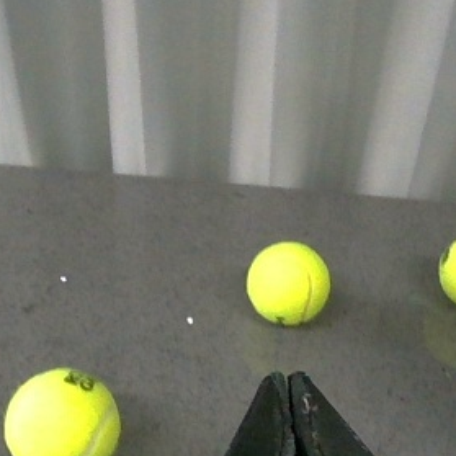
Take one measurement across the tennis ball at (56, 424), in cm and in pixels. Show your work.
Actual span: about 6.6 cm
Edges: (5, 424), (120, 424)
Span in the image = 120 - 5 = 115 px
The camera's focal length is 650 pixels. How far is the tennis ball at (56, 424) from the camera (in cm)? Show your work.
Depth = focal length * actual span / span in the image = 650 * 6.6 / 115 = 37.3 cm
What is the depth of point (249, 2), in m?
0.635
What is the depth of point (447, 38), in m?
0.634
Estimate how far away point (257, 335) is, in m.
0.526
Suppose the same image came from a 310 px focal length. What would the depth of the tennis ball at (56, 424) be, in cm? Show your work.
Depth = focal length * actual span / span in the image = 310 * 6.6 / 115 = 17.8 cm
